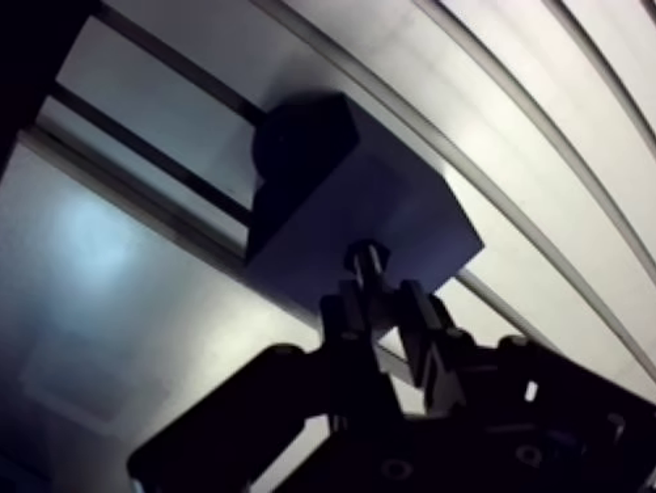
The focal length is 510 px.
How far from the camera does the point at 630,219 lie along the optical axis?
292 millimetres

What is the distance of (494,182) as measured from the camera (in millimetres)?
274

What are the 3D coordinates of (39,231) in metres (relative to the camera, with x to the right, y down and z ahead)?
(-0.166, -0.009, 0.256)

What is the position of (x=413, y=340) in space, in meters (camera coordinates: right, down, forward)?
(0.027, 0.029, 0.154)

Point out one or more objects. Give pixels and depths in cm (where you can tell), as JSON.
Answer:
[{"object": "block", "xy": [356, 207], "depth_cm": 19.5}, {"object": "bolt", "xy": [363, 266]}, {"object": "table", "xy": [602, 184], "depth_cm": 27.8}]

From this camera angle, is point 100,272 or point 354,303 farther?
point 100,272

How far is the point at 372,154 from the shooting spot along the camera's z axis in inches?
7.29

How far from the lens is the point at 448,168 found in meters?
0.267

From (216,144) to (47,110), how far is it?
9.7 centimetres

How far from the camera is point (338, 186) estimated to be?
19.0 cm

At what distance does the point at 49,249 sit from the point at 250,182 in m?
0.128

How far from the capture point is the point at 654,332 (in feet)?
1.158

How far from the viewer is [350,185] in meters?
0.190

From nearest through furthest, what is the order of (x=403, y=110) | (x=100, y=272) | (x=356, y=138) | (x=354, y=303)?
(x=354, y=303)
(x=356, y=138)
(x=403, y=110)
(x=100, y=272)

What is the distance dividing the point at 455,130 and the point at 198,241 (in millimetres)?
153

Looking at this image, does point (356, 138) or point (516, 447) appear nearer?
point (516, 447)

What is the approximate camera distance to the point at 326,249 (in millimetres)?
205

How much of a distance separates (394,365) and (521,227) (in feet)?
0.415
